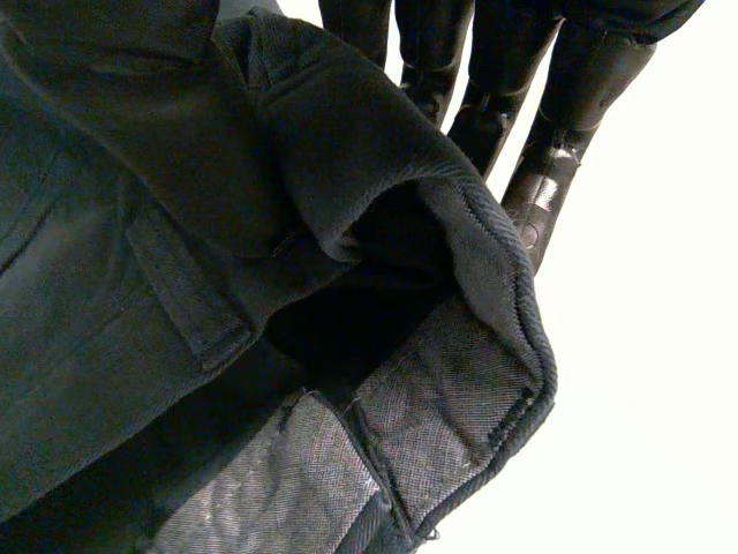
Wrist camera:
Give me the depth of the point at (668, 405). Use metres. Around 0.578 metres.
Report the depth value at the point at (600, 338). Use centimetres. Around 60.9 centimetres.
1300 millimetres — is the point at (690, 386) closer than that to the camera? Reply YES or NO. YES.
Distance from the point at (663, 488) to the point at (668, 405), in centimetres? Around 10.6 centimetres.
